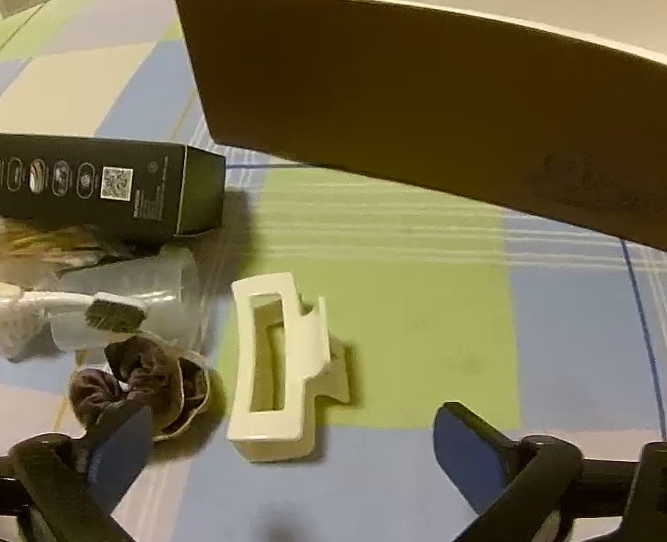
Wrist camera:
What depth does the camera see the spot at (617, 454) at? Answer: 230mm.
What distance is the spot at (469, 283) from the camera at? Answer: 297mm.
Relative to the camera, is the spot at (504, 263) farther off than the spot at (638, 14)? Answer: No.
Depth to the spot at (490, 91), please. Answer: 270mm.
